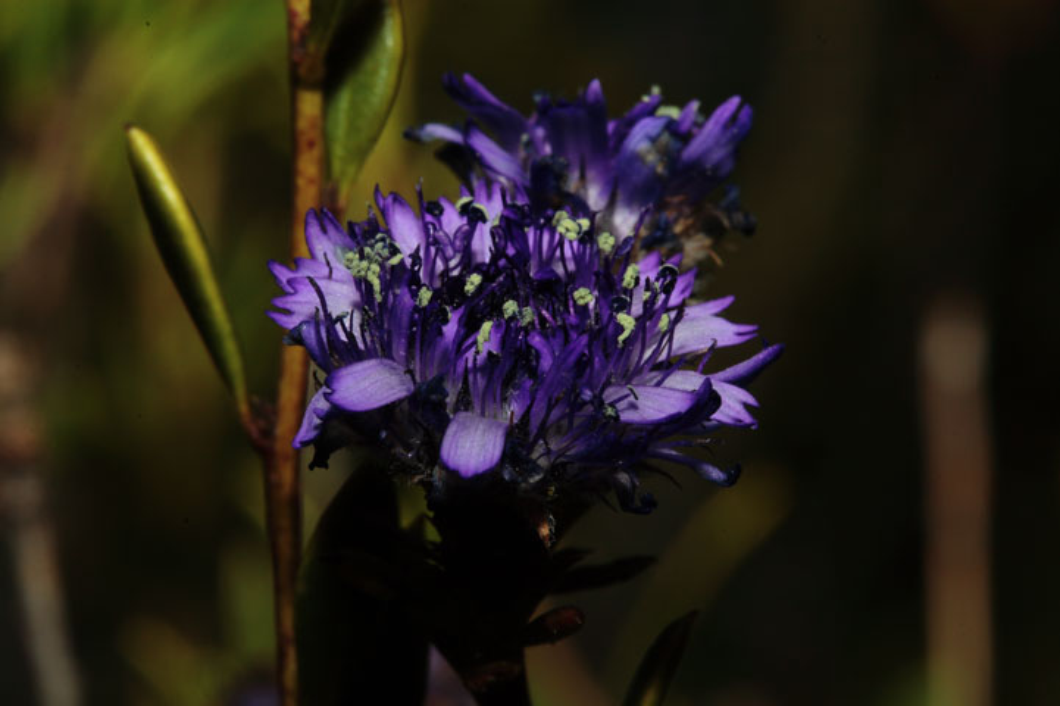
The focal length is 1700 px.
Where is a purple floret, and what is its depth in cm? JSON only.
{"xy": [509, 344], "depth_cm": 8.4}
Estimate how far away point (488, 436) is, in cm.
8.1
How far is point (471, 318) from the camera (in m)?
0.087
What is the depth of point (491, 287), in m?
0.087
